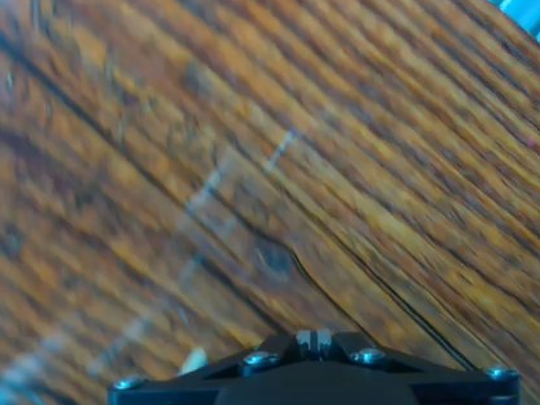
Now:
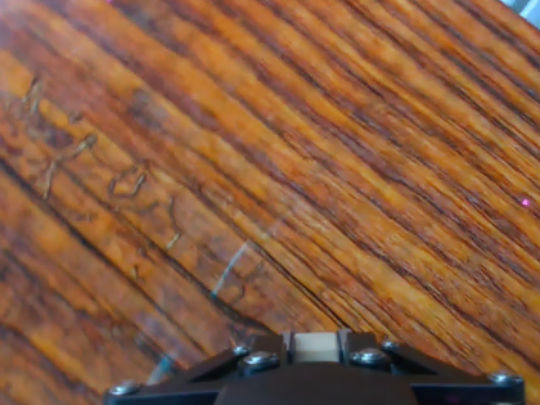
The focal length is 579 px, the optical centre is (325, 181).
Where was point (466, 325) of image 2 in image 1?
[436, 249]
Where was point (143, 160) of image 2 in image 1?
[192, 116]
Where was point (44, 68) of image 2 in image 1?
[116, 43]
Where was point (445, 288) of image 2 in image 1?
[421, 220]
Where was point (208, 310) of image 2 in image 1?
[241, 231]
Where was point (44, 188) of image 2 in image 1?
[118, 136]
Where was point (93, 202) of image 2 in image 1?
[155, 148]
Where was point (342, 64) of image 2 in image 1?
[349, 44]
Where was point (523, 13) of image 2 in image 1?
[502, 5]
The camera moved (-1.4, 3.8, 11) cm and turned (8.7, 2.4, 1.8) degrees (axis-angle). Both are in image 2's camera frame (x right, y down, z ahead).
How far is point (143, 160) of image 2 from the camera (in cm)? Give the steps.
In image 1: (192, 116)
Lens distortion: small
Corrected for the turn = (192, 116) rotated by (-8.7, -2.4, -1.8) degrees = (166, 209)
Parallax in y = 209 - 160 = 49 px
Pixels from centre = 209 - 181 = 28 px
Depth = (focal length × move down - pixels from centre × move ahead) / parallax = (579 × 3.8 - 28 × 11) / 49 = (2200.2 - 308) / 49 = 1892.2 / 49 = 38.6 cm
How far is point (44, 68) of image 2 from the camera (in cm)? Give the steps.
In image 1: (116, 43)
Lens distortion: small
Corrected for the turn = (116, 43) rotated by (-8.7, -2.4, -1.8) degrees = (91, 139)
Parallax in y = 139 - 68 = 71 px
Pixels from centre = 139 - 181 = -42 px
Depth = (focal length × move down - pixels from centre × move ahead) / parallax = (579 × 3.8 - (-42) × 11) / 71 = (2200.2 - (-462)) / 71 = 2662.2 / 71 = 37.5 cm
